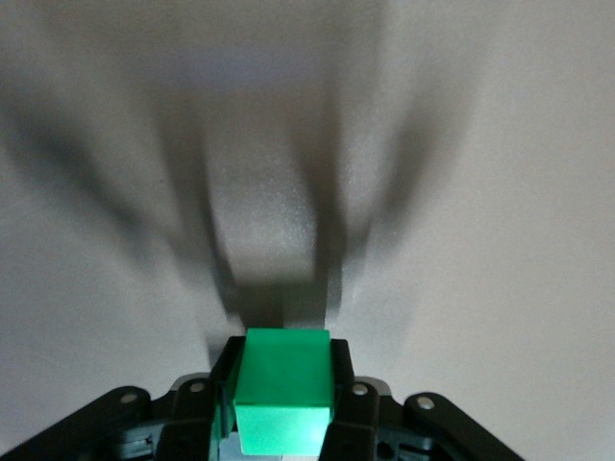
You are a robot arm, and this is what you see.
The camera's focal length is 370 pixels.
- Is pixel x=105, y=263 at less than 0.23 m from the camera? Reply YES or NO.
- YES.
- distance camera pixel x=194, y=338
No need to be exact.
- 17 cm.
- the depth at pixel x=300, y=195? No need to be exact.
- 12 cm.
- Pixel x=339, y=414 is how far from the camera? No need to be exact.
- 10 cm.
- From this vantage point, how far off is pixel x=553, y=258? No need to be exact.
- 14 cm.
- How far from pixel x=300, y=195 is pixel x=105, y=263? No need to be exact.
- 8 cm.
